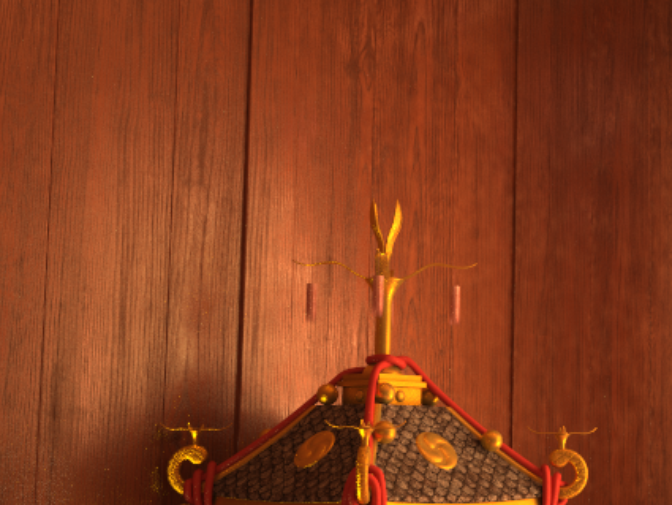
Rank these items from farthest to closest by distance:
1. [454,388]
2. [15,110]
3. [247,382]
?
[454,388] → [247,382] → [15,110]

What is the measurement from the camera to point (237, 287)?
298 cm

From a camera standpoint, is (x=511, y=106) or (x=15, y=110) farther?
(x=511, y=106)

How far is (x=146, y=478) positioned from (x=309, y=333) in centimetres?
49

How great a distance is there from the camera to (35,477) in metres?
2.67

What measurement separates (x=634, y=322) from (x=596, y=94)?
0.63m

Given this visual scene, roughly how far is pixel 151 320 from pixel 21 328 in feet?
0.87

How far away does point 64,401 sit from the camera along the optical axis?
2.72m

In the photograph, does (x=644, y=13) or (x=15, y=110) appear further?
(x=644, y=13)

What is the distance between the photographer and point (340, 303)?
10.3 ft

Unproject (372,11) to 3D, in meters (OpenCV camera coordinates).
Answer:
(0.09, -0.55, 3.29)

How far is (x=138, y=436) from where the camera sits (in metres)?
2.80

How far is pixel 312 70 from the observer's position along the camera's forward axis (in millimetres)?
3161

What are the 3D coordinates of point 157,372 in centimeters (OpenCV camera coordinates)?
(-34, 24, 284)

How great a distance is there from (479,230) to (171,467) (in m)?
1.04

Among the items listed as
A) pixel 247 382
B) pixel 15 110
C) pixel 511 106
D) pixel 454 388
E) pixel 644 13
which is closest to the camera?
pixel 15 110

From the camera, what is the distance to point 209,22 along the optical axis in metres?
3.00

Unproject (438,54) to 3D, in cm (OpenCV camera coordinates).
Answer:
(25, -48, 341)

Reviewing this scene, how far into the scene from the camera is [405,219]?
3.29 metres

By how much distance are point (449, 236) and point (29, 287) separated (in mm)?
1071

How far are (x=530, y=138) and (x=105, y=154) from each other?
3.94ft

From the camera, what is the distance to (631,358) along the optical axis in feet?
12.4
